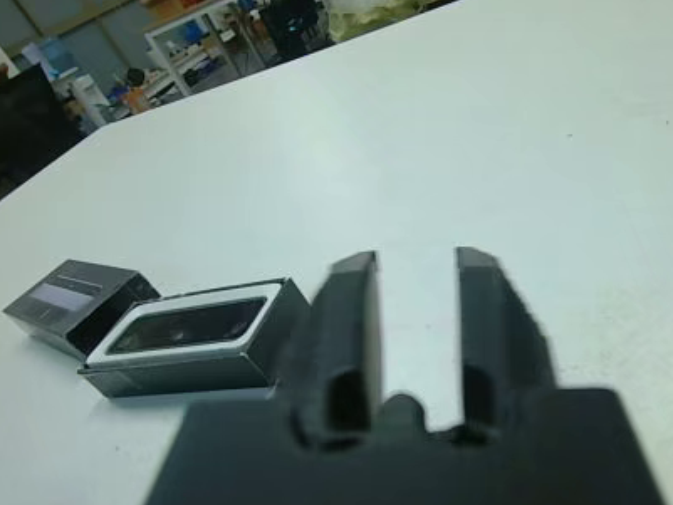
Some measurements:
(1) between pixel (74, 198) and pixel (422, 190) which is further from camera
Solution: Pixel (74, 198).
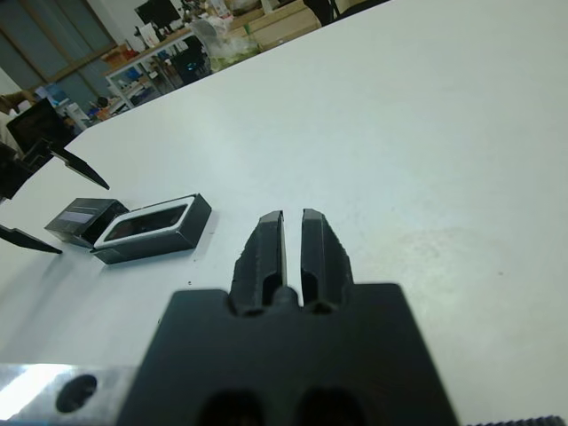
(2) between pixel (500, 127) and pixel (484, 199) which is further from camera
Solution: Pixel (500, 127).
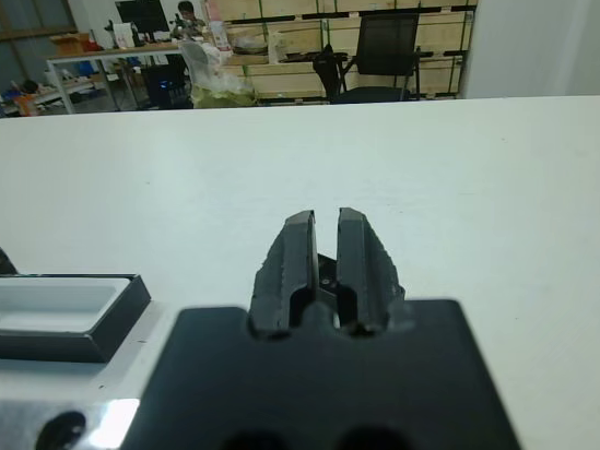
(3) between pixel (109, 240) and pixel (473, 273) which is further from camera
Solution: Pixel (109, 240).
